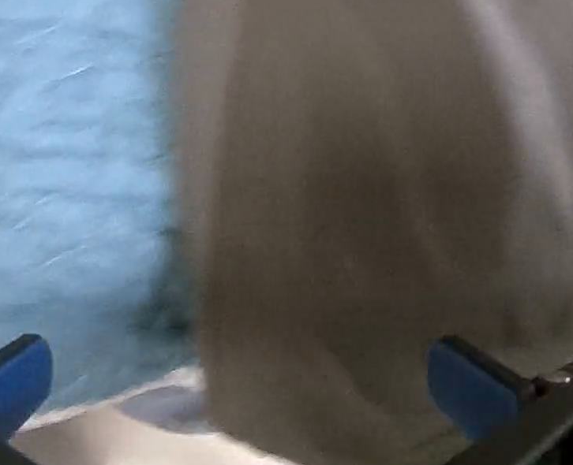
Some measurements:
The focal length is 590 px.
Find the depth of pixel <36, 242>. In mm, please.
Answer:
approx. 181 mm
Pixel <38, 157> — depth (mm)?
Answer:
approx. 183 mm
I'd like the distance from the camera to pixel <462, 51>. In mm, please.
Answer:
approx. 211 mm
For this image, is pixel <293, 431> less than 300 mm away from the camera?
Answer:
yes
